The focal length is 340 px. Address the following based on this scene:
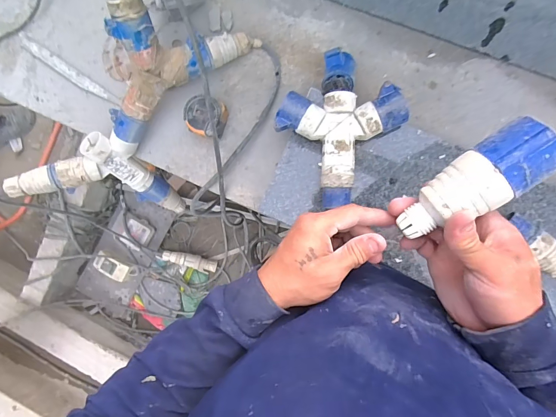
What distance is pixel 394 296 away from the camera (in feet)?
1.092

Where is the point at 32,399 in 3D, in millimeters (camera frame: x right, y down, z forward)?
(-978, 757, 1293)

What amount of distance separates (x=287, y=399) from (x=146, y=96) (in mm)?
505

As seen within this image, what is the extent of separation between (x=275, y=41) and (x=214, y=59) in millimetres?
118

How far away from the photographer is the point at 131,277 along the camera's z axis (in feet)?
4.293

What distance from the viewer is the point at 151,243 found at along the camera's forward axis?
4.250 ft

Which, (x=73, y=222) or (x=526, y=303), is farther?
(x=73, y=222)

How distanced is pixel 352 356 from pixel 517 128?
204 millimetres

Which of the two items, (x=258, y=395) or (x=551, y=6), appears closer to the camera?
(x=258, y=395)

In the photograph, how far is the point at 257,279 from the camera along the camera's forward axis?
0.312 meters

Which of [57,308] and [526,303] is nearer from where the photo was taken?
[526,303]

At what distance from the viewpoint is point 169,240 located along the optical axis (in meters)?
1.339

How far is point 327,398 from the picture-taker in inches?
8.11

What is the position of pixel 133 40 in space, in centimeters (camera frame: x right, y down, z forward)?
(-20.9, -24.1, 47.7)

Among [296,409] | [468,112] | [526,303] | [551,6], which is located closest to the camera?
[296,409]

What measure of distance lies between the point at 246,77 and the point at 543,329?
1.740ft

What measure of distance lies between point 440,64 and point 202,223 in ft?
3.227

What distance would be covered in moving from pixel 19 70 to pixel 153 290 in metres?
0.917

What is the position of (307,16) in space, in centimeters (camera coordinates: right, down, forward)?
(4.9, -32.8, 58.8)

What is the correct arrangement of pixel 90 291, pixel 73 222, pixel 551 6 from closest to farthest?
pixel 551 6 → pixel 73 222 → pixel 90 291

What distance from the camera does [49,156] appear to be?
4.359ft

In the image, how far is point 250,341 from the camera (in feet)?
1.011

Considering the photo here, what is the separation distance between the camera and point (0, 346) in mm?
1377
